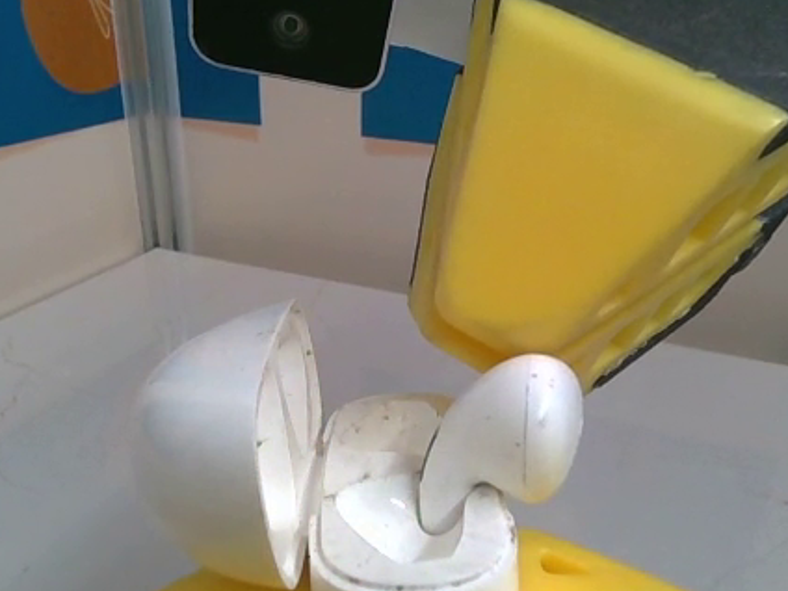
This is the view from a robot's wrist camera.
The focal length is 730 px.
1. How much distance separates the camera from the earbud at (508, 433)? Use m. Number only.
0.071
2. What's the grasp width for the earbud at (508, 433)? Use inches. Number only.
0.7
